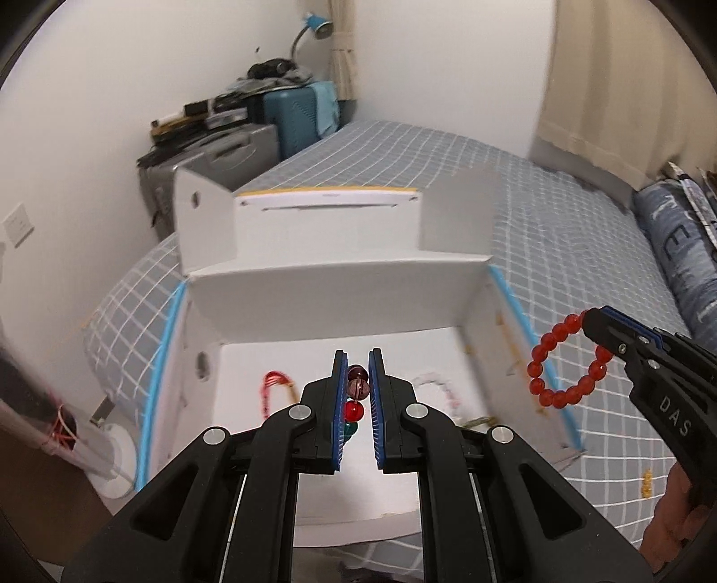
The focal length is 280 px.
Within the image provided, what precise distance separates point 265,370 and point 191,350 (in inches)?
3.83

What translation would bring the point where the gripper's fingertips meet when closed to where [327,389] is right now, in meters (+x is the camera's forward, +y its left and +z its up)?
(-0.041, 0.010, 0.003)

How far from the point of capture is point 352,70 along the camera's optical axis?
906mm

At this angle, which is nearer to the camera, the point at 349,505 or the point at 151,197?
the point at 349,505

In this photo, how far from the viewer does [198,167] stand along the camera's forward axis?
1.949ft

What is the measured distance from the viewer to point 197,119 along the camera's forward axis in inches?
25.13

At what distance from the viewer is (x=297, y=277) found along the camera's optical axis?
0.878ft

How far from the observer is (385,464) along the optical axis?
0.062m

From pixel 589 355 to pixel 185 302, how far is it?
574 millimetres

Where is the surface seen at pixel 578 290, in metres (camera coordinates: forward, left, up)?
(0.454, -0.479, 0.009)

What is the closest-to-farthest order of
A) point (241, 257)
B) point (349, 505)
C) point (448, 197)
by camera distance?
point (349, 505), point (448, 197), point (241, 257)

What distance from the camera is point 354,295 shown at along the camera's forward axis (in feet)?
0.974

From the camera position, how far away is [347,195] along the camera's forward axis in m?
0.468

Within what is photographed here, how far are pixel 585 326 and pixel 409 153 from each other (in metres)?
0.937

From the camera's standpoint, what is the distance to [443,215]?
16.07 inches

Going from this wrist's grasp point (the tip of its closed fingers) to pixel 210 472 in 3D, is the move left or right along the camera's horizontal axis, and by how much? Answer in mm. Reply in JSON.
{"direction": "left", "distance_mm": 33}

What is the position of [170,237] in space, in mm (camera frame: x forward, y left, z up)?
(487, 401, 124)

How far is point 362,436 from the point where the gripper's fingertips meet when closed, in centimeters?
17.4

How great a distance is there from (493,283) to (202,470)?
30.4cm

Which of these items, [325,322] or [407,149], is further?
[407,149]

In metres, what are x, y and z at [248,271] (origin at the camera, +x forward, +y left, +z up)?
(0.253, 0.105, 0.022)

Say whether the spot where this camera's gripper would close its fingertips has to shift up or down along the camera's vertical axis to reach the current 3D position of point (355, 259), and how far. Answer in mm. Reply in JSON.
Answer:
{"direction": "up", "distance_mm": 69}

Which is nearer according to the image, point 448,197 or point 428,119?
point 448,197

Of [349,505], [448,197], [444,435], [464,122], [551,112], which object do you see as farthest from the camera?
[464,122]

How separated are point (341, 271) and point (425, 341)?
156mm

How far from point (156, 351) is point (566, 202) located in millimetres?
1222

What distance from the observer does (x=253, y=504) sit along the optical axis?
0.132 feet
